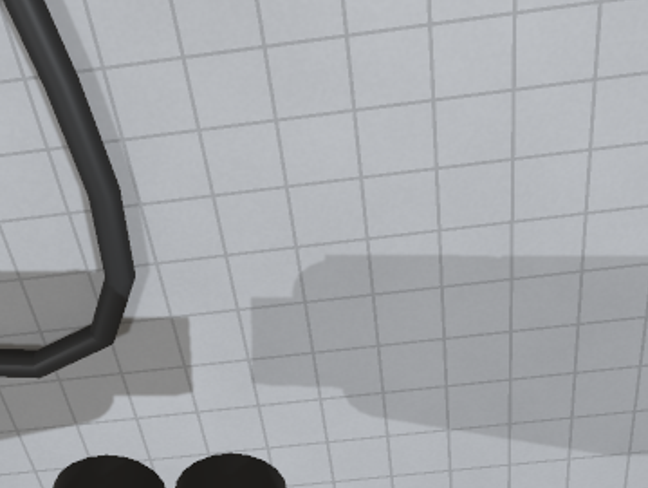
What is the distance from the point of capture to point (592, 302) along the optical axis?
13.3cm

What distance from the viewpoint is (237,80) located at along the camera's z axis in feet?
0.350

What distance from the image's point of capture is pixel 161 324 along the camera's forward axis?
0.431 ft

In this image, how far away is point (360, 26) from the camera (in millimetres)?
103

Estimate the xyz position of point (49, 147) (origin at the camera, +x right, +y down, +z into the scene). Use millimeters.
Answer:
(-40, -14, 111)

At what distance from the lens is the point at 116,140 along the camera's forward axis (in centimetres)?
11.1

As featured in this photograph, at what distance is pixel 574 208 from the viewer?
122mm

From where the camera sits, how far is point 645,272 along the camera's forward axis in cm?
13.0

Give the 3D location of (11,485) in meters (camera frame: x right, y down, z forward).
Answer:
(-0.060, 0.046, 0.153)

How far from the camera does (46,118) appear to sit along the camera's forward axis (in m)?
0.108

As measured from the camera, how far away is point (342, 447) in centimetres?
15.1

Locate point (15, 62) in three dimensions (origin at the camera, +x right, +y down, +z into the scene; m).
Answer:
(-0.042, -0.025, 0.103)
